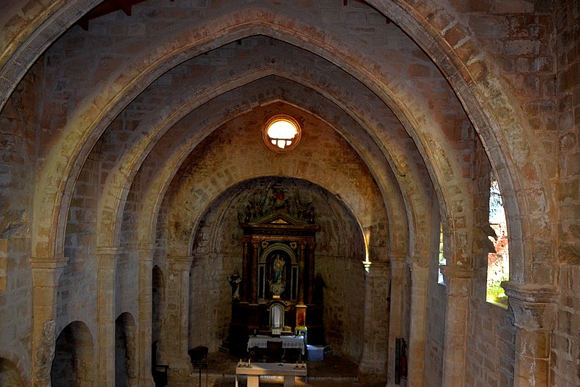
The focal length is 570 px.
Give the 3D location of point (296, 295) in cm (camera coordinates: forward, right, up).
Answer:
(1698, 18, -301)

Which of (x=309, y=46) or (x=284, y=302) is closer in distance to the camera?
(x=309, y=46)

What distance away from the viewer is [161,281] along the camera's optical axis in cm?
1471

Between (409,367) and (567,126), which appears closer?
(567,126)

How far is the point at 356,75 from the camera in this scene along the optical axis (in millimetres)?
7941

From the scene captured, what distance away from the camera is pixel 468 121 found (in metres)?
7.62

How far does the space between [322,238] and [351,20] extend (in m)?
10.1

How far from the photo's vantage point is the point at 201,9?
7770 mm

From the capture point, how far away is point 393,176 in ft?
39.0

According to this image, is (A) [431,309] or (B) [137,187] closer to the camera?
(A) [431,309]

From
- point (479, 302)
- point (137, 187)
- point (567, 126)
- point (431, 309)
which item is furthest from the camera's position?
point (137, 187)

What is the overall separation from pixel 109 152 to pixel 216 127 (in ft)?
9.15

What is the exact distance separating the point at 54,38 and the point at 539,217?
517 centimetres

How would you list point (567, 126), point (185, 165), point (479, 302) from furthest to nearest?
point (185, 165) > point (479, 302) > point (567, 126)

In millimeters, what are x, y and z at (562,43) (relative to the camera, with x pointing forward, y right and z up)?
(5492, 2610, 1432)

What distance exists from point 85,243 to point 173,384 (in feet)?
18.3

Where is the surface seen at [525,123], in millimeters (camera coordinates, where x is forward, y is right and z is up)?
(5516, 2272, 677)

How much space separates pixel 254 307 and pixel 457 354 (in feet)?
30.9

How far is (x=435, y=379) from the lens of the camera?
367 inches

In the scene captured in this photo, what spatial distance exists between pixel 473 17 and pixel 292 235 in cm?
1144

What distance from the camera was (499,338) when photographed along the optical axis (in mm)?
6766

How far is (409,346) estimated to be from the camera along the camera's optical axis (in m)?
10.2

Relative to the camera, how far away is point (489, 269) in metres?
7.17
